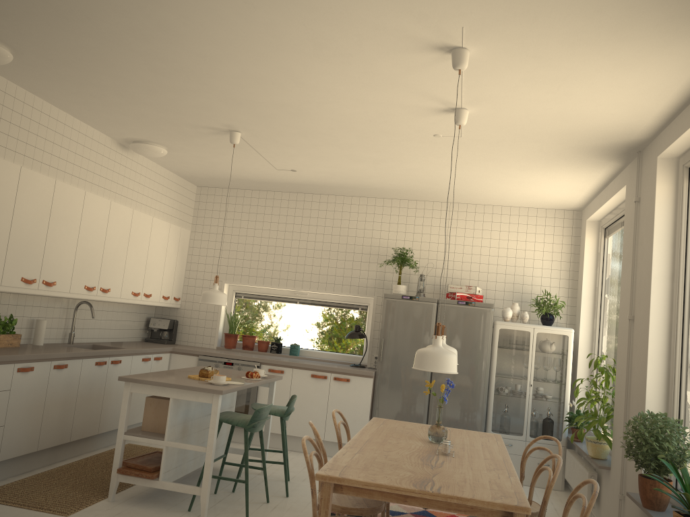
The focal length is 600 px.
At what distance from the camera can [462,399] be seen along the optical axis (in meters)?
6.05

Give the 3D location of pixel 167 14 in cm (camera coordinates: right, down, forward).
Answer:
(-92, -125, 311)

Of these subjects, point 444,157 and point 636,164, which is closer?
point 636,164

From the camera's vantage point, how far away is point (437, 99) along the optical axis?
3864mm

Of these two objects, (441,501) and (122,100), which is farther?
(122,100)

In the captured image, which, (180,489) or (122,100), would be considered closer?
(180,489)

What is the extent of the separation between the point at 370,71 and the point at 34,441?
3737 millimetres

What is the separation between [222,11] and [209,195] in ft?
15.0

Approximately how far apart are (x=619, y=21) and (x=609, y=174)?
261 cm

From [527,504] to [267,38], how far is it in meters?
2.62

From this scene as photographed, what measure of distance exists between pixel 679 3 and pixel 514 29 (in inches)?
27.4

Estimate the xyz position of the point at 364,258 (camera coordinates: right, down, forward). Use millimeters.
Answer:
(224, 47, 6965)

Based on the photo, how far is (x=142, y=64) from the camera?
3.79 m

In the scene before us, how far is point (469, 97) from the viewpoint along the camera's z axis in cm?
377

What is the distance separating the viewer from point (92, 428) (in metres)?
5.33

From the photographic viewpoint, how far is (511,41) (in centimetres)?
300

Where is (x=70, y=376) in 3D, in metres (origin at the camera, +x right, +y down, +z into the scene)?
(-2.28, 1.02, 4.97)

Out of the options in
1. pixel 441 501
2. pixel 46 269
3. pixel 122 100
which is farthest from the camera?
pixel 46 269

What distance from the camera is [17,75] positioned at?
4224mm

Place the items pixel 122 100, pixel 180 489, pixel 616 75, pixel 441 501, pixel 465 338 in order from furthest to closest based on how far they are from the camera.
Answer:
pixel 465 338
pixel 122 100
pixel 180 489
pixel 616 75
pixel 441 501

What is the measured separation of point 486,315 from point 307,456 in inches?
145

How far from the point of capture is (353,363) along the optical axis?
22.4 ft

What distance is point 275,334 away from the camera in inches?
285
